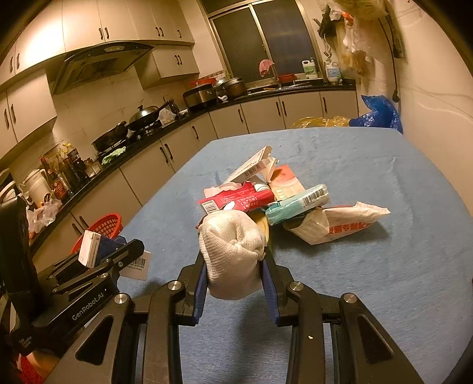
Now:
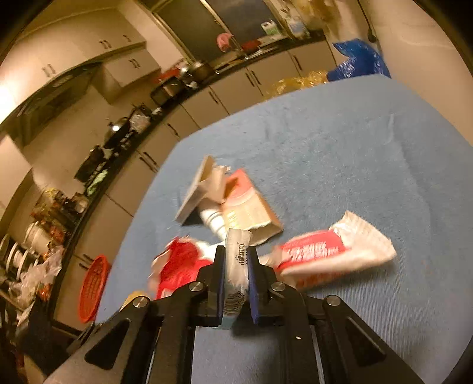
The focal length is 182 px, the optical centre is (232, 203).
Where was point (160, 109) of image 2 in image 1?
[187, 111]
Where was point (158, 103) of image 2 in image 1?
[187, 105]
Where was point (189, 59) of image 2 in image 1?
[227, 74]
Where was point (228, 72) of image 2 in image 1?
[260, 96]
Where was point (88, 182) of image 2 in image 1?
[104, 152]
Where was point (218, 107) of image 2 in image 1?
[242, 125]
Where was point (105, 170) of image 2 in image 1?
[124, 147]
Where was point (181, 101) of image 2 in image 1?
[210, 109]
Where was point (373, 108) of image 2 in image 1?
[381, 151]
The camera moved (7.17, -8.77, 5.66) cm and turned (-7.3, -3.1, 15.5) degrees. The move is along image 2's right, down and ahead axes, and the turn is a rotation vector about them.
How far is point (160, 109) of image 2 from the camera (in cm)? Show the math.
Match in image 1: (187, 111)
Lens distortion: too large to triangulate
Depth: about 156.6 cm
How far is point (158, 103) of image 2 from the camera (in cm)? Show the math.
Match in image 1: (187, 105)
Lens distortion: too large to triangulate
Depth: about 150.6 cm
